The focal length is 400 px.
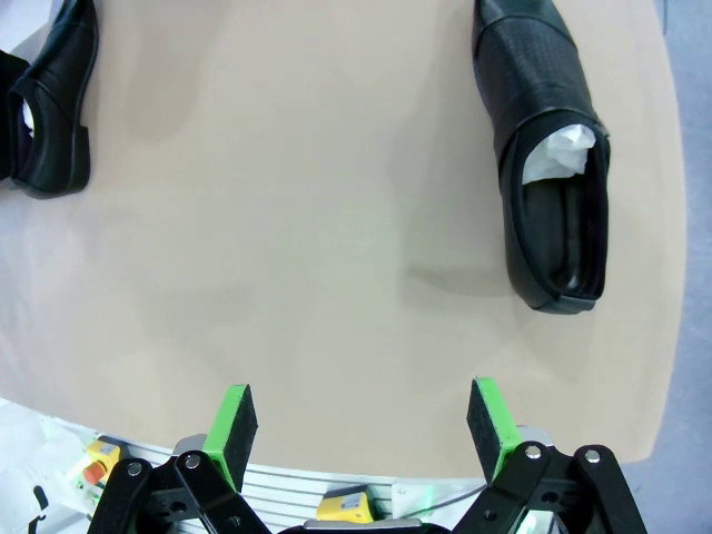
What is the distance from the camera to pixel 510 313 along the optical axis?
0.321m

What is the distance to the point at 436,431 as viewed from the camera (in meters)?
0.356

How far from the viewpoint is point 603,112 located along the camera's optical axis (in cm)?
27.2

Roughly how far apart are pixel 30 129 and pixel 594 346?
1.927ft

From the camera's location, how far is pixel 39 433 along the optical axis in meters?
0.684

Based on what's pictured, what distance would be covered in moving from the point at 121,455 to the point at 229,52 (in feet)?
2.327

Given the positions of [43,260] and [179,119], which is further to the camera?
[43,260]

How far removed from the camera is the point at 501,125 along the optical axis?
9.35 inches

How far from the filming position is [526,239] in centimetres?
23.1

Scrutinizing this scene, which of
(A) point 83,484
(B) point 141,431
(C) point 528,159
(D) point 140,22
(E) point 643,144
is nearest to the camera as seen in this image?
(C) point 528,159

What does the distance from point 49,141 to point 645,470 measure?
75.39 inches

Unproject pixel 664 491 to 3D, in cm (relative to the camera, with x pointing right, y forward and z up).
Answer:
(130.0, 116.1, -90.9)

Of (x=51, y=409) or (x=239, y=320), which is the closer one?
(x=239, y=320)

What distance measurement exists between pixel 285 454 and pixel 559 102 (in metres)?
0.401

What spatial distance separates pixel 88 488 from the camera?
62.4 cm

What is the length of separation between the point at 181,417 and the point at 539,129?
0.449 m

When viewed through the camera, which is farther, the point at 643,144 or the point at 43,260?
the point at 43,260

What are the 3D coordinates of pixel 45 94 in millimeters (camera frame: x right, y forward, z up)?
(-322, 296, 188)

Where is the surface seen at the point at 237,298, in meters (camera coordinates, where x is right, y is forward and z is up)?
(-0.113, 0.371, -0.022)

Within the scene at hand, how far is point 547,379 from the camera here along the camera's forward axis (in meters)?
0.325

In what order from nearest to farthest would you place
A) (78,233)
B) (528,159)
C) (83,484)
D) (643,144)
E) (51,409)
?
(528,159)
(643,144)
(78,233)
(51,409)
(83,484)

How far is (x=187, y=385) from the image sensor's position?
0.406 metres

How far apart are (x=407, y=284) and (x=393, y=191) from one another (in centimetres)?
7.7
